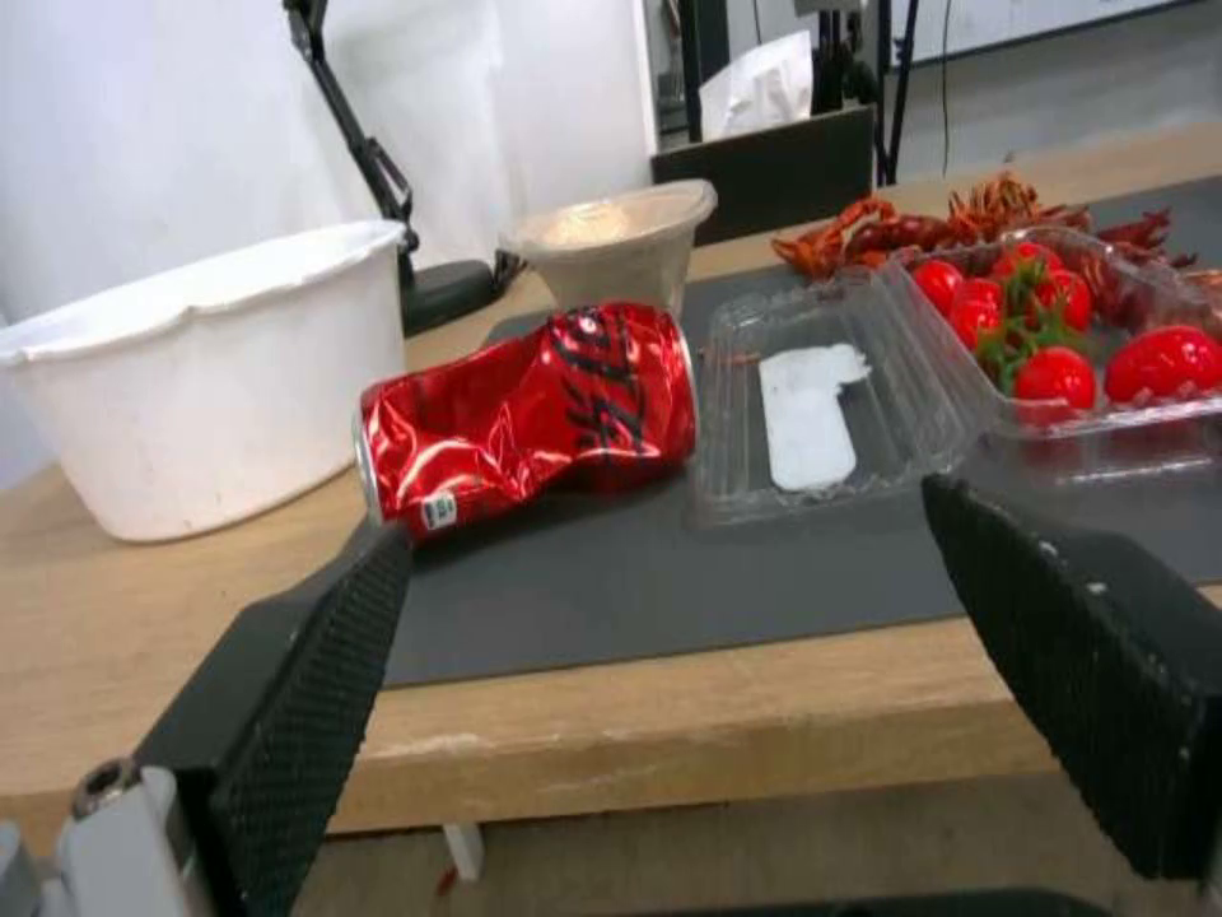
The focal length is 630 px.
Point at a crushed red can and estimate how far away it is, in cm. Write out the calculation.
Position in the image: (583, 403)
Edge pixels: (358, 460), (692, 375)
Size in pixels = sqrt((692 - 358)^2 + (460 - 375)^2) = 345 px
Real size: about 13.6 cm
Distance = focal length * real size / size in pixels = 630 * 13.6 / 345 = 24.8 cm
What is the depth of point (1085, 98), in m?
2.448
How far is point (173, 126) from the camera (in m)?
0.768
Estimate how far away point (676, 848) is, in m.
1.037
